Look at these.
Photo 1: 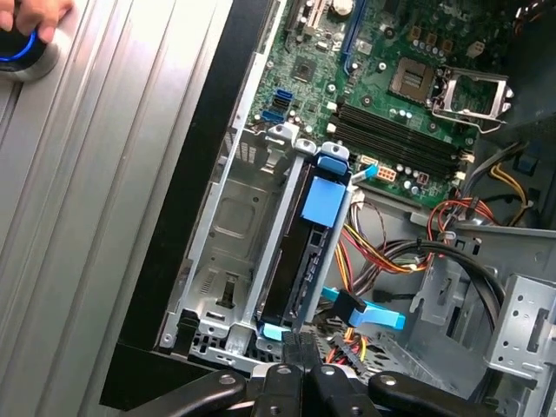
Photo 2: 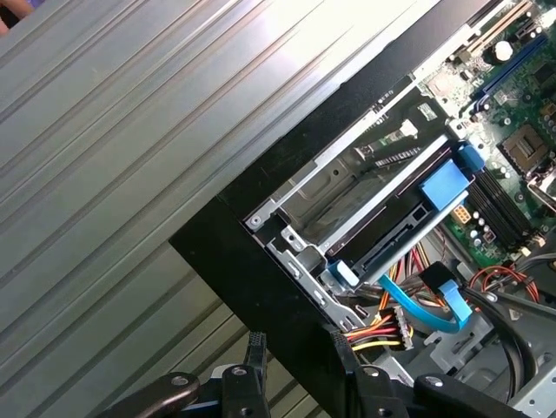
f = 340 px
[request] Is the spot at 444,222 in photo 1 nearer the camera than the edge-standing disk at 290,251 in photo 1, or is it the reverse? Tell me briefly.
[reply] The edge-standing disk at 290,251 in photo 1 is closer to the camera.
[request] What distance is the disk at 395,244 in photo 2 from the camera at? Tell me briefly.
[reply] 214 mm, roughly.
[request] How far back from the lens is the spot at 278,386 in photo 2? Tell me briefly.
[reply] 364 mm, roughly.
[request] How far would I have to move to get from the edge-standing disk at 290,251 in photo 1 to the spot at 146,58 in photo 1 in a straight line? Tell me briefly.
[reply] 268 mm or so.
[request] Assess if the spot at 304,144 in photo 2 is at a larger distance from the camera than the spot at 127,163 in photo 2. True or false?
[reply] False.
